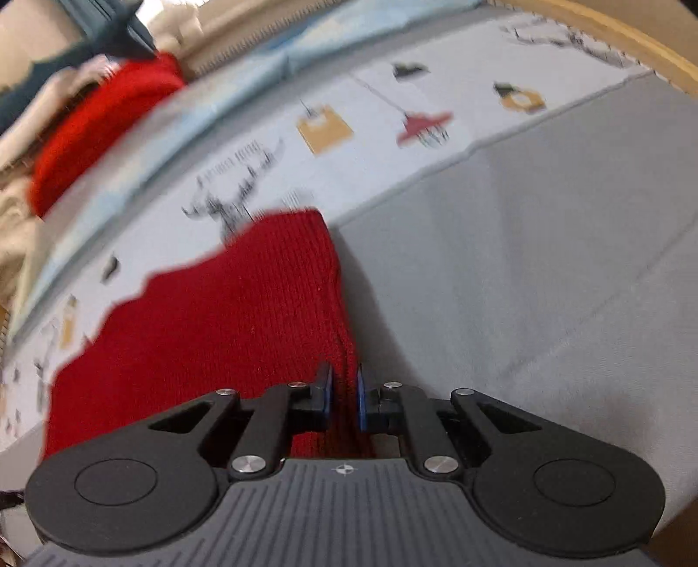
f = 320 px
Of the two, the surface at 152,182 and the surface at 476,270, which is closest to the camera?
the surface at 476,270
In terms of distance from the camera, does the surface at 514,172 exceed the sheet at 524,261?
yes
For the surface at 127,258 and the surface at 533,164, whose distance to the camera is larger?
the surface at 127,258
Tell me how far into the scene the surface at 557,165 sits, measured from the camera. Give it in inches.
about 10.2 inches
how far away is the surface at 210,57 from the camera in this shot
Give it in inches.
about 36.7 inches
what's the real distance the sheet at 524,261 to the surface at 152,182
Give it in inches.
about 28.0 inches
